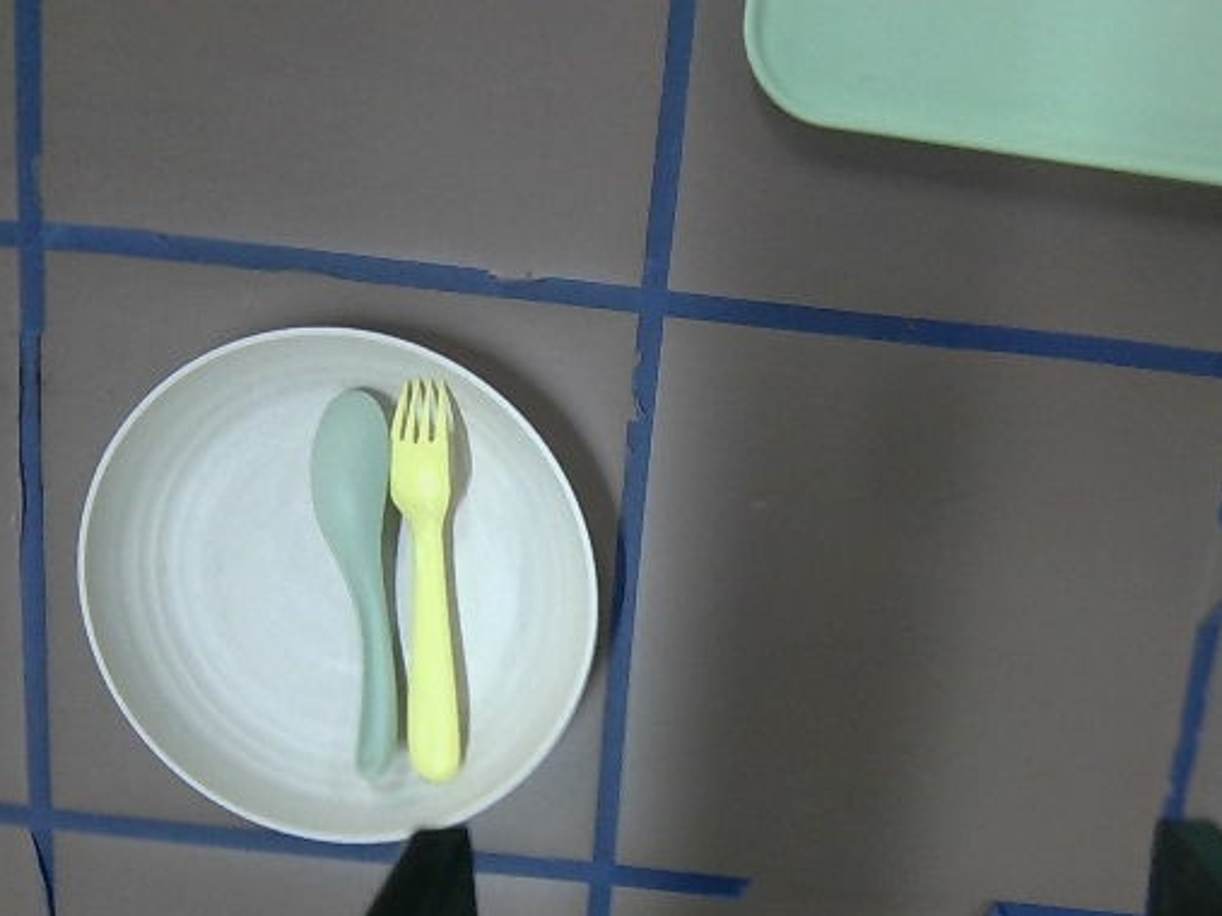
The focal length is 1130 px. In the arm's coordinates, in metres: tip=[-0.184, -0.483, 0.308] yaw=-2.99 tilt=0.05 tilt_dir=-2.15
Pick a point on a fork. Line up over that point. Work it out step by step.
Fork: at (423, 420)
Spot straight below the gripper: (750, 542)
Error right in the picture ≈ -0.124 m
Error up in the picture ≈ 0.052 m
Picture right, in the arm's axes = (cos(yaw), sin(yaw)) = (cos(-2.99), sin(-2.99)) = (-0.989, -0.151)
Picture up, in the arm's axes = (-sin(yaw), cos(yaw)) = (0.151, -0.989)
Move = error right × picture right + error up × picture up = -0.124 × (-0.989, -0.151) + 0.052 × (0.151, -0.989) = (0.130, -0.033) m
New position = tip + move = (-0.184, -0.483) + (0.130, -0.033) = (-0.054, -0.516) m
Length of the move = √(0.130² + (-0.033)²) = 0.134 m
Already lined up (within 0.02 m)? 0.134 ≥ 0.02, so no
